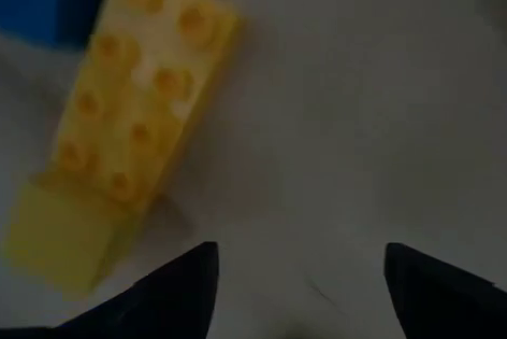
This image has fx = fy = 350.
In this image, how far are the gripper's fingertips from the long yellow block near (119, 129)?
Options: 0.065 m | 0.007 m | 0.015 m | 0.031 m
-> 0.065 m
